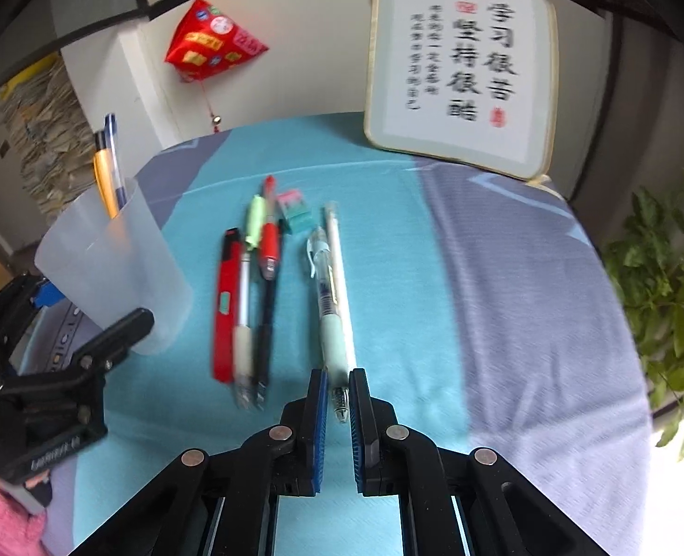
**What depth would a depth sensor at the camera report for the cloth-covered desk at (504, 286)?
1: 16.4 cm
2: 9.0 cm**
1: 16.4 cm

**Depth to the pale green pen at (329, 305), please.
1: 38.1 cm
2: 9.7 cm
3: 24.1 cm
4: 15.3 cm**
4: 15.3 cm

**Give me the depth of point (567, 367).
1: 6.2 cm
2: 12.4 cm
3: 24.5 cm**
2: 12.4 cm

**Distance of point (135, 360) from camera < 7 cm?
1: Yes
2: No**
2: No

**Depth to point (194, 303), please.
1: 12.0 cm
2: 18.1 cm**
2: 18.1 cm

